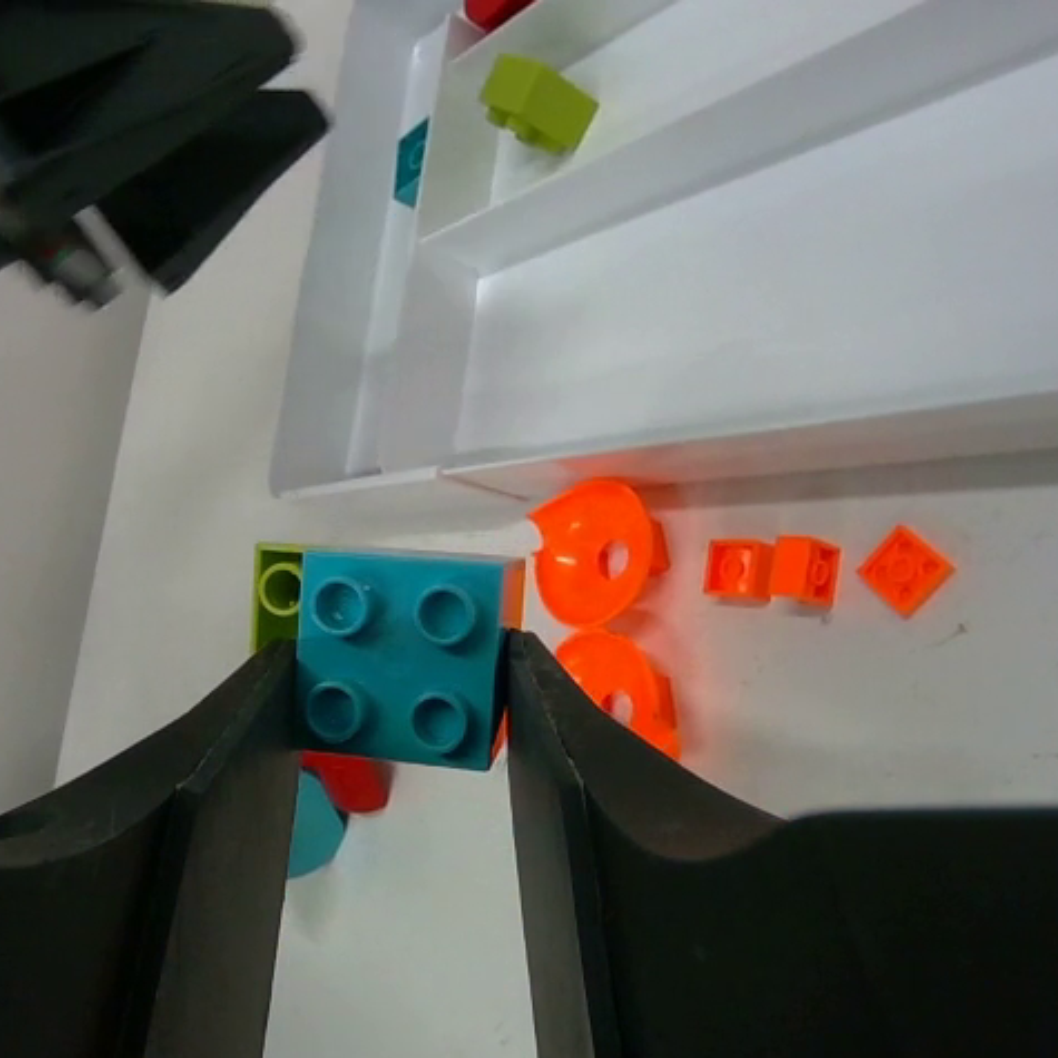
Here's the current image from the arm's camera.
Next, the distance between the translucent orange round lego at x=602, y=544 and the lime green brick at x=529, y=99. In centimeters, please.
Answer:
Around 16.8 cm.
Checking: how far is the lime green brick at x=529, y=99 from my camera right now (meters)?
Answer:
Around 0.318 m.
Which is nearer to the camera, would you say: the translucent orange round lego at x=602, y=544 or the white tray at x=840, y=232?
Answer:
The white tray.
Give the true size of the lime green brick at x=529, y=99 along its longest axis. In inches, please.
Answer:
Around 1.6 in.
